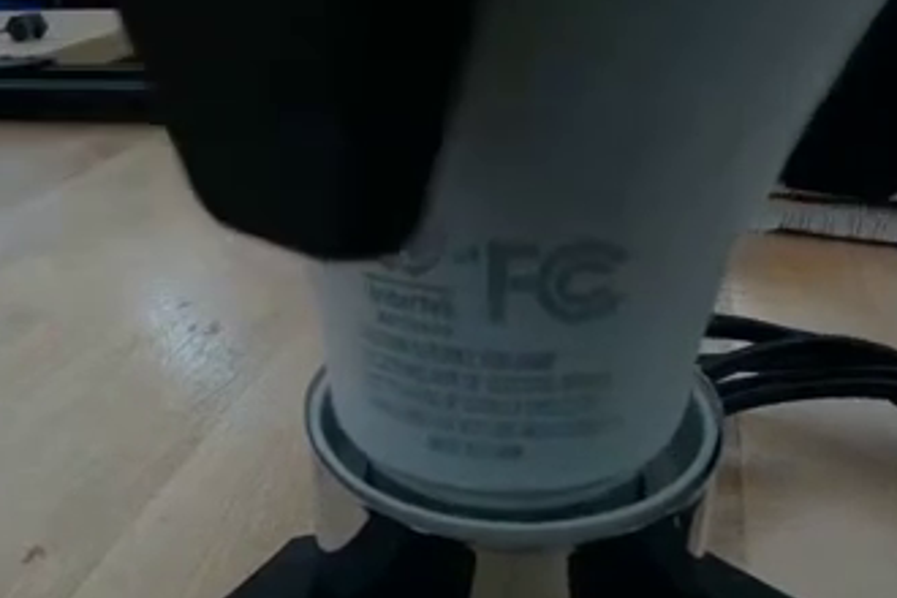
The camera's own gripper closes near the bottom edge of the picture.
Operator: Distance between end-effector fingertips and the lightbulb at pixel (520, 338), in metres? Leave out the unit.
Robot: 0.055
